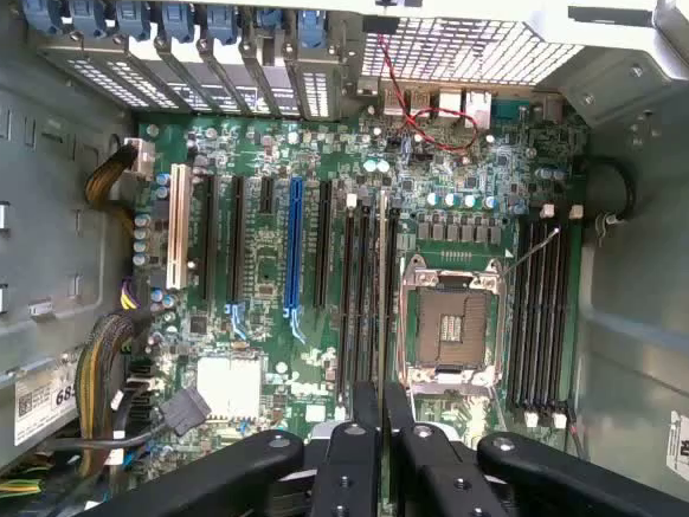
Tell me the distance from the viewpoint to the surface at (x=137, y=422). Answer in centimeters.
Somewhere near 32.6 cm.

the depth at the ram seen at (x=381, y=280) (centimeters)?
The depth is 32.9 cm.

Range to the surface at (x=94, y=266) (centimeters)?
Maybe 29.2 cm.

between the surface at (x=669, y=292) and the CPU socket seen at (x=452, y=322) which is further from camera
Looks like the CPU socket seen at (x=452, y=322).

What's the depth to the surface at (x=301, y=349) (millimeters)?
I'd say 335 mm.

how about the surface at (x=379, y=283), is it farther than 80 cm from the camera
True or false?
false

